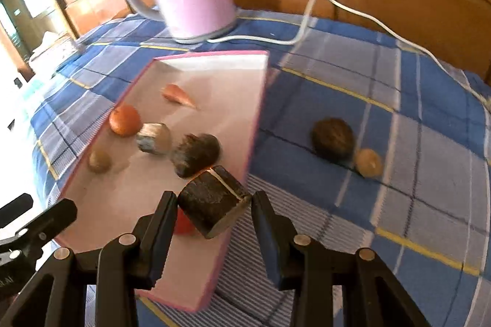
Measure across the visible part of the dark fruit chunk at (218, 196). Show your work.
True size ≈ 3.2 cm
Edges: (191, 221), (237, 180)
Size in the image = √((237 - 191)² + (221 - 180)²) = 62 px
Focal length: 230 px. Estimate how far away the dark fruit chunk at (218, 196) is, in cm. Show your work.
Distance = focal length × true size / size in the image = 230 × 3.2 / 62 = 11.9 cm
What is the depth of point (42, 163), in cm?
29.9
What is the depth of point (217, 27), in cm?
38.3
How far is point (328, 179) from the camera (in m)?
0.18
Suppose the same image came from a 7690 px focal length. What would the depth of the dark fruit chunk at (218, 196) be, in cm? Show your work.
Distance = focal length × true size / size in the image = 7690 × 3.2 / 62 = 396.9 cm
